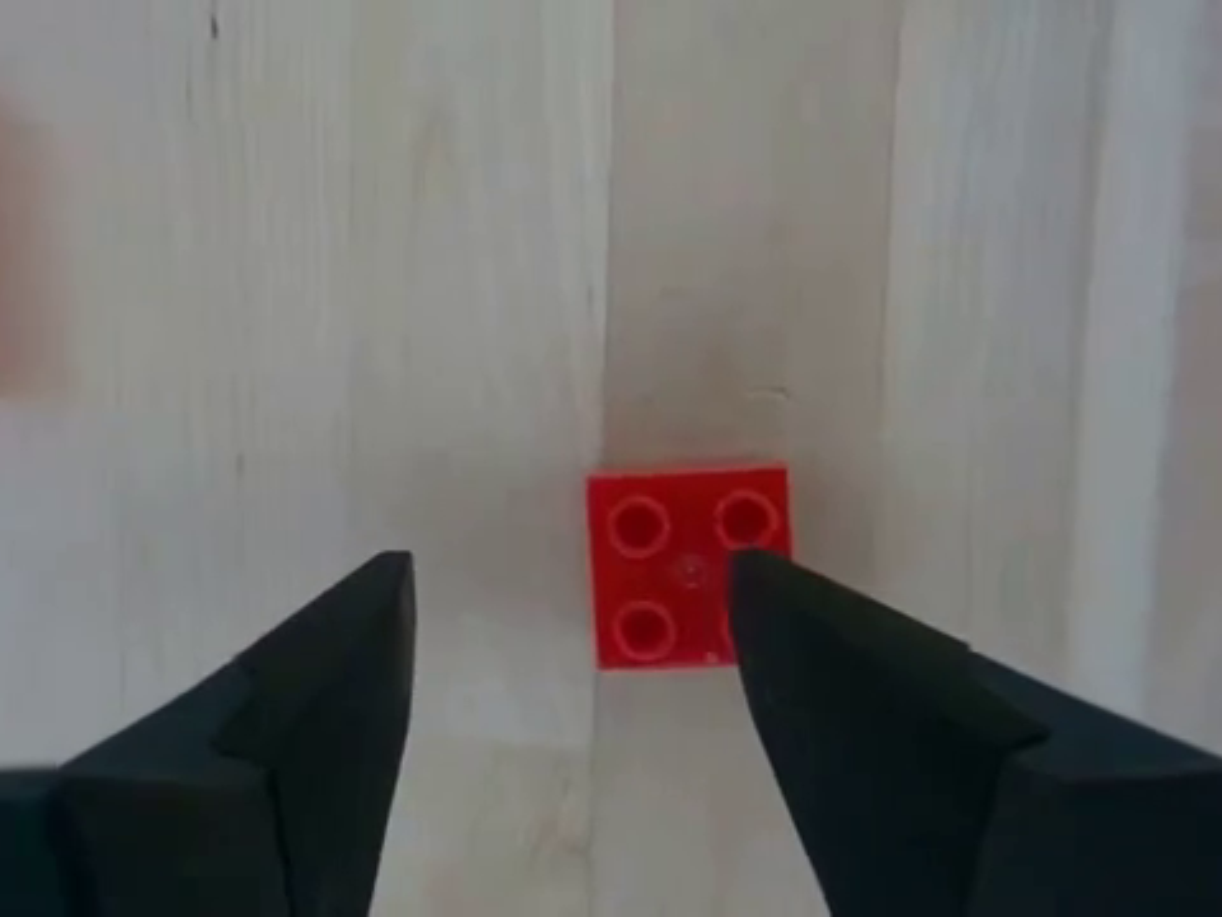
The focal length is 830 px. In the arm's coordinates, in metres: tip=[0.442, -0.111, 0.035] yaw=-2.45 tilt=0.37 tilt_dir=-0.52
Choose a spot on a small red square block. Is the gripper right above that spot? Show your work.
Small red square block: pixel (670, 518)
Spot straight below the gripper: (583, 572)
Error right in the picture: about 0.013 m
Error up in the picture: about 0.008 m
Picture right, in the arm's axes = (cos(yaw), sin(yaw)) = (cos(-2.45), sin(-2.45)) = (-0.770, -0.638)
Picture up, in the arm's axes = (-sin(yaw), cos(yaw)) = (0.638, -0.770)
Move = error right * picture right + error up * picture up = 0.013 * (-0.770, -0.638) + 0.008 * (0.638, -0.770) = (-0.005, -0.014) m
New position = tip + move = (0.442, -0.111) + (-0.005, -0.014) = (0.437, -0.125) m
Length of the move = sqrt((-0.005)^2 + (-0.014)^2) = 0.015 m
Lined up (within 0.02 m)? 0.015 < 0.02, so yes
